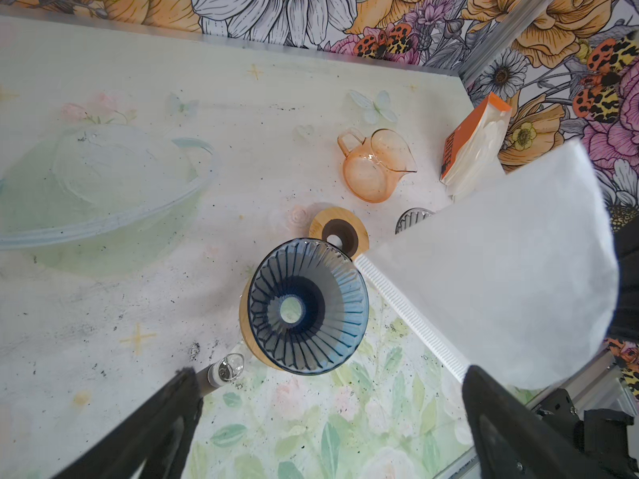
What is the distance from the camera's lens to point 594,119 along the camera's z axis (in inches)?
21.25

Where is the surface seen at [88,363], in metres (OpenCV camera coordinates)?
(-0.237, 0.119, 0.295)

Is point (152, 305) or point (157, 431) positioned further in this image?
point (152, 305)

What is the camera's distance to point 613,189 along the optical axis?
533mm

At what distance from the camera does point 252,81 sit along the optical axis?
47.6cm

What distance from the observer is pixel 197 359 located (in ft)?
1.070

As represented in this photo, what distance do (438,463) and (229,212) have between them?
1.461 ft

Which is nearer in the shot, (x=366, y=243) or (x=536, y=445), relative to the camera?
(x=536, y=445)

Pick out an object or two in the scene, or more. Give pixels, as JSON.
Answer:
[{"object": "orange glass pitcher", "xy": [375, 170]}, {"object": "filter", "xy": [499, 282]}]

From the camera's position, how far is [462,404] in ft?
1.378

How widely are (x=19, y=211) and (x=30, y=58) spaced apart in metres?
0.208

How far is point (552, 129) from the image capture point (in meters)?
0.609

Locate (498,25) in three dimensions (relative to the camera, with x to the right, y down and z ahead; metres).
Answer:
(0.454, -0.507, 0.641)

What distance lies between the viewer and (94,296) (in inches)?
12.31

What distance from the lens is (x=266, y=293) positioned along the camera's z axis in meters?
0.236

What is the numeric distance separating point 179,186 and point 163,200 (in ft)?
0.091

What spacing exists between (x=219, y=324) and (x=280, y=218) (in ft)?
0.522

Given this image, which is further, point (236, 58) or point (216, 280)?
point (236, 58)
